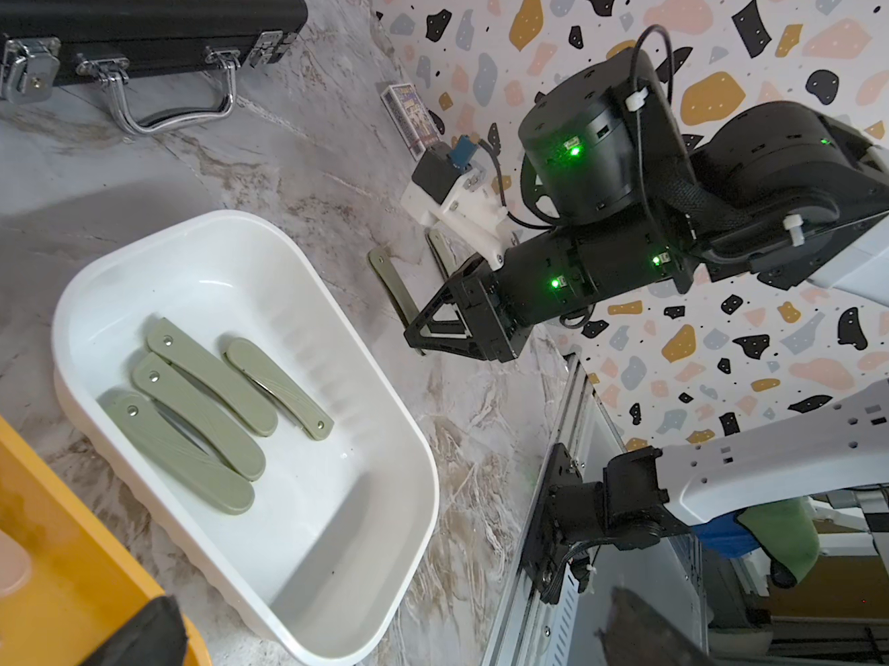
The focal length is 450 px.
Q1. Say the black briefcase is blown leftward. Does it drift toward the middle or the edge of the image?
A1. the edge

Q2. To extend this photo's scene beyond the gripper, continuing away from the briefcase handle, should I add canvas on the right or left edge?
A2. right

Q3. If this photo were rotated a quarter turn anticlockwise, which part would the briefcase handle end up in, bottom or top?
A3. bottom

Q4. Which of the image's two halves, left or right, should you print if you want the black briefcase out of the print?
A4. right

